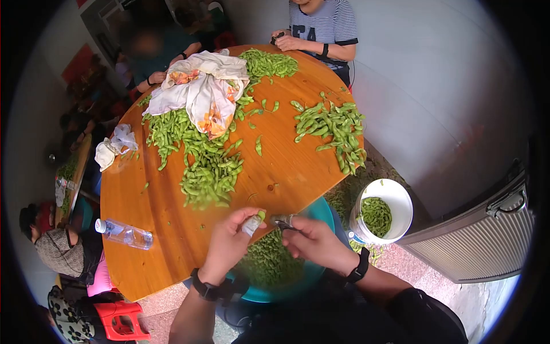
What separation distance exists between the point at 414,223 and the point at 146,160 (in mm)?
1762

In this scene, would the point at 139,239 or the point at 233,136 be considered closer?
the point at 139,239

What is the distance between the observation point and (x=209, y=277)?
236 millimetres

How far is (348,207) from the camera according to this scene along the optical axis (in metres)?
1.08

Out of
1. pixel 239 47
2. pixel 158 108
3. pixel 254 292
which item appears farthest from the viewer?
pixel 239 47

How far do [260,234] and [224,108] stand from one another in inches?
14.01

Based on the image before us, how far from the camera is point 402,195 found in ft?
2.40

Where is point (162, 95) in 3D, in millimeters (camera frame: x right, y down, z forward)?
(-382, -266, 486)

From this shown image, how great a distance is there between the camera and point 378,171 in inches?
48.23

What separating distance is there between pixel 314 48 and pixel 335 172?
646mm

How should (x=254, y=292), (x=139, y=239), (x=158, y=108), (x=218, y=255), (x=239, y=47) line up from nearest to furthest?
(x=218, y=255)
(x=139, y=239)
(x=254, y=292)
(x=158, y=108)
(x=239, y=47)

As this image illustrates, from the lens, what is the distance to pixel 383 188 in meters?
0.80

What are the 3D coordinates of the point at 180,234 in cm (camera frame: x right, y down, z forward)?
(-23.6, 16.2, 39.2)

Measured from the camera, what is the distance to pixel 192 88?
43.2 cm

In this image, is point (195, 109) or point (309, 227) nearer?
point (309, 227)

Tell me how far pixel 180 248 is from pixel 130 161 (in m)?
0.48

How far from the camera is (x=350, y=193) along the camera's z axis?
45.46 inches

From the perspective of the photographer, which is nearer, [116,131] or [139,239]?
[139,239]

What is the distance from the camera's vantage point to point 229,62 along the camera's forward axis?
0.49m

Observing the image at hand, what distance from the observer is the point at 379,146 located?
44.37 inches

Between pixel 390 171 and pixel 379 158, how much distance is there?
14.5cm

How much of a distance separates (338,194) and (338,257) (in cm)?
99.6

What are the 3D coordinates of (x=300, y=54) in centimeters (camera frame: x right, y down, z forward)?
(13.4, -54.4, 68.3)
